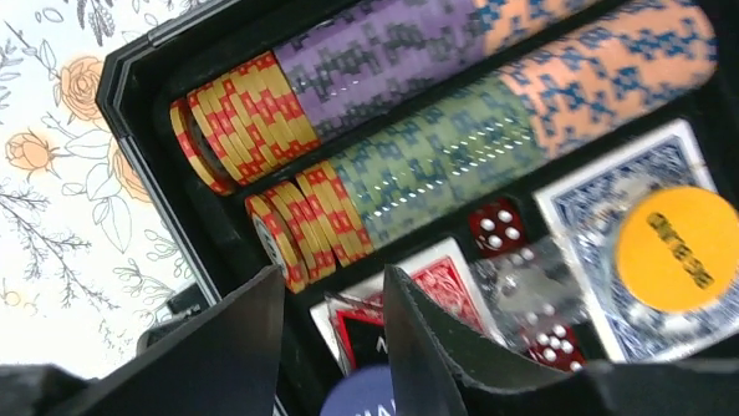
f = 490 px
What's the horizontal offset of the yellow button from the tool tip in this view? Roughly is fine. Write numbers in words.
Five inches to the right
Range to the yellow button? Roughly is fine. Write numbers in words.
Seven inches
